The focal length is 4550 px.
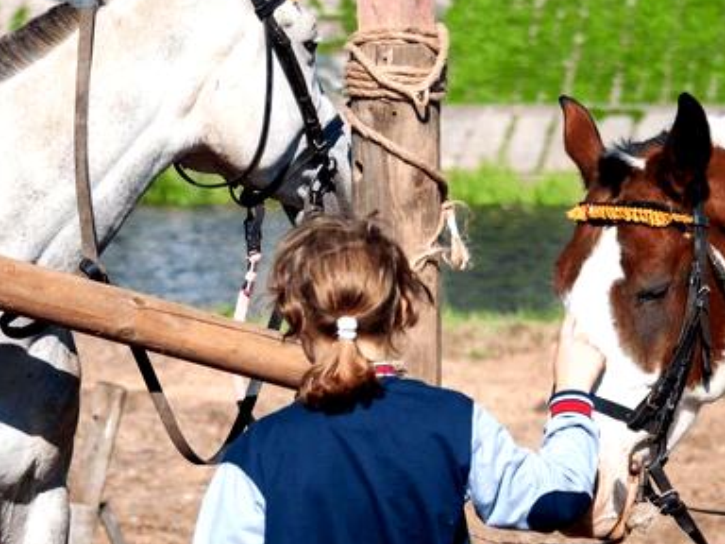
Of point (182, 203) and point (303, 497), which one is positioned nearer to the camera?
point (303, 497)

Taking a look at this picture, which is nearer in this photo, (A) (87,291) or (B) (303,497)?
(B) (303,497)

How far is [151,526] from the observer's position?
22155 mm

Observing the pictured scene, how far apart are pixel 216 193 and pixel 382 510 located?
55954 mm

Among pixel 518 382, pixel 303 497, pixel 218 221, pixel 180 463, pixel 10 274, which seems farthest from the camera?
pixel 218 221

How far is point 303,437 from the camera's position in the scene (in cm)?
901

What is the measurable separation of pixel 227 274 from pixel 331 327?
1533 inches

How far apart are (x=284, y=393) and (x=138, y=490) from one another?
434cm

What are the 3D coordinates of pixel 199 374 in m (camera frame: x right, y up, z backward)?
(-1.10, -0.69, -30.65)

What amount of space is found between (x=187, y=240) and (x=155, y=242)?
534mm

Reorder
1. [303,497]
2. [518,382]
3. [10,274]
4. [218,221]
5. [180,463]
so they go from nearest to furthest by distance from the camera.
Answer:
[303,497] < [10,274] < [180,463] < [518,382] < [218,221]

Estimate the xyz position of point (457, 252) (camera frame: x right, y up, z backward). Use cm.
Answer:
(25, 5, -1182)

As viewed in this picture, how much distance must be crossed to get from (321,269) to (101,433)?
35.0 feet

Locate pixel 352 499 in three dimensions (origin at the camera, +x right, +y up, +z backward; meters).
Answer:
(-0.02, -0.45, -8.90)

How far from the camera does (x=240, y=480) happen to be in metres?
9.07

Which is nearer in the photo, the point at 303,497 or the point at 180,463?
the point at 303,497

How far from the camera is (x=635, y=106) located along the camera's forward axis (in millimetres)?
74289

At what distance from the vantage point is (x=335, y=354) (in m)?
8.88

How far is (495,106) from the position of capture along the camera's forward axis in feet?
238

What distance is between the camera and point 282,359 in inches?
451

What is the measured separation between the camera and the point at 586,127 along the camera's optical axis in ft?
39.8

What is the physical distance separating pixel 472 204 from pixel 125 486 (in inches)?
1614

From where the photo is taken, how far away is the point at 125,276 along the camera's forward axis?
158 feet
